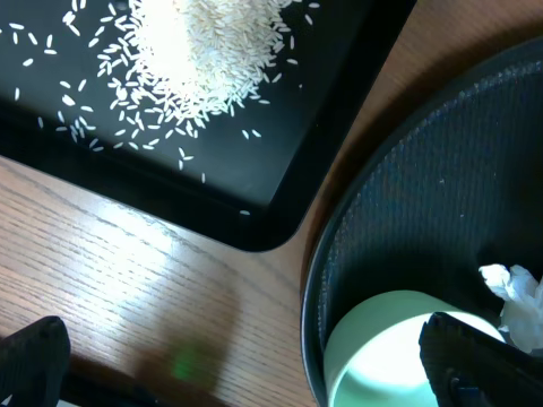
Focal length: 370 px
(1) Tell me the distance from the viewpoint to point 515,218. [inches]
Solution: around 10.4 inches
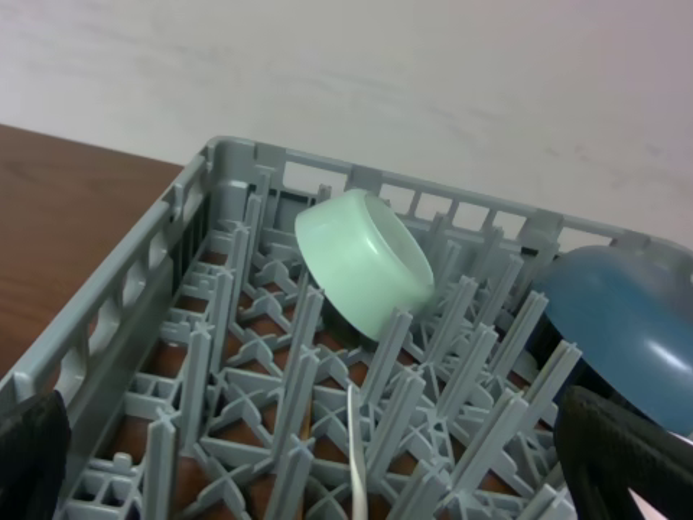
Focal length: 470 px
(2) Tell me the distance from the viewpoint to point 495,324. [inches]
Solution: around 17.6 inches
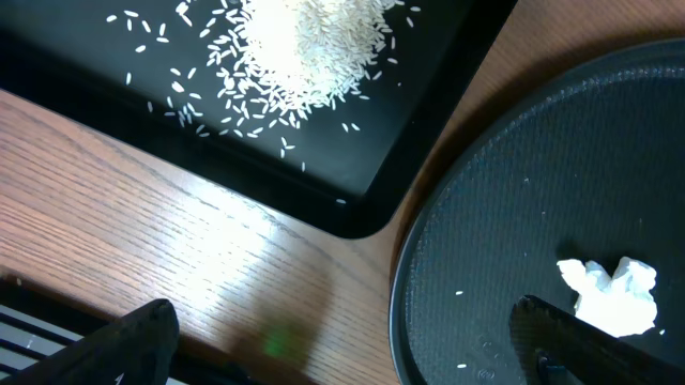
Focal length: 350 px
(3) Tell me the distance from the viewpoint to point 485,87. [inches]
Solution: around 8.9 inches
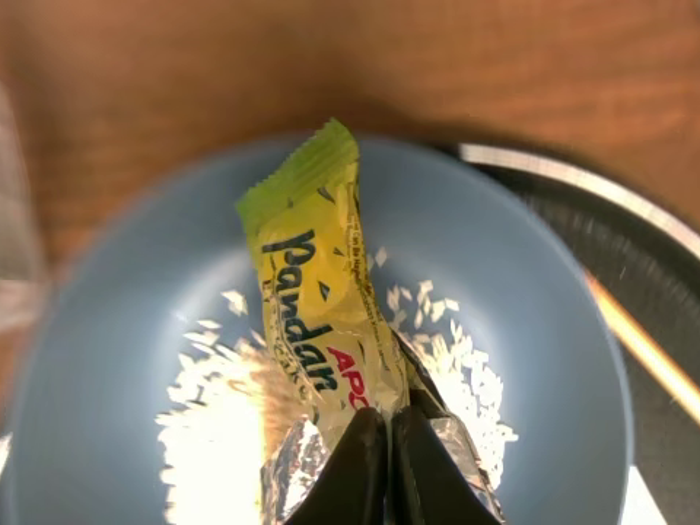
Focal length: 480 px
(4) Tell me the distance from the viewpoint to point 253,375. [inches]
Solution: around 7.7 inches
